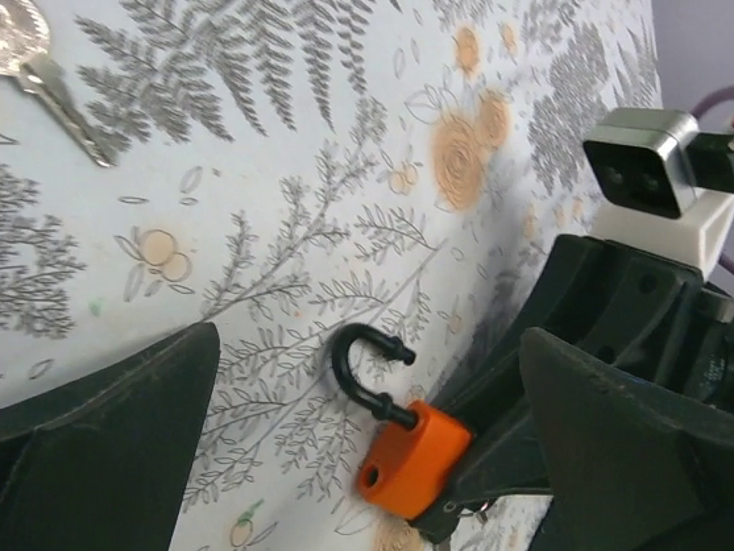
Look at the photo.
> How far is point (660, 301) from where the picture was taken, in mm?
Somewhere near 195mm.
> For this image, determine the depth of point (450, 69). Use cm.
Around 24.0cm.
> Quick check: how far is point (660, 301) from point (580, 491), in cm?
I'd say 11.7cm.
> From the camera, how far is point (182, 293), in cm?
It's roughly 14.7cm from the lens.
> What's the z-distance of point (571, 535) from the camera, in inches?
It's about 4.4in away.
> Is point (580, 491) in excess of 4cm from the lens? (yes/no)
yes
